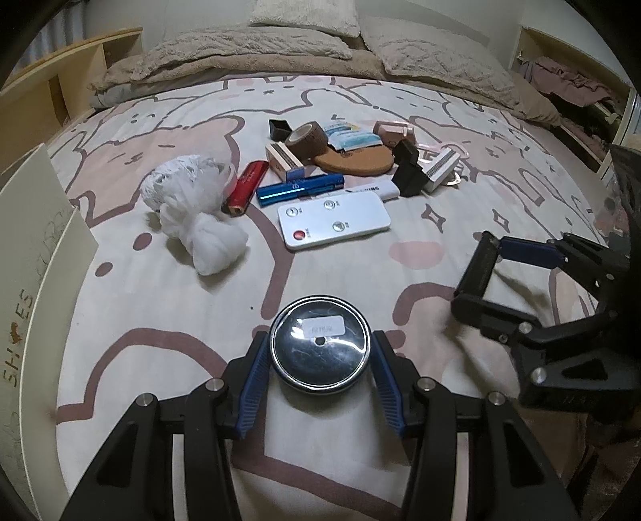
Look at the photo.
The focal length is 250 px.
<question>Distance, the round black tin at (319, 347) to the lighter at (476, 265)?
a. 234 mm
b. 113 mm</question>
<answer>b. 113 mm</answer>
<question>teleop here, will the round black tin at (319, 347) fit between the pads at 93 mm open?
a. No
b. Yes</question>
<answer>b. Yes</answer>
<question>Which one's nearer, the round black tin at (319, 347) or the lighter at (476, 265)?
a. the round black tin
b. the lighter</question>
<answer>a. the round black tin</answer>
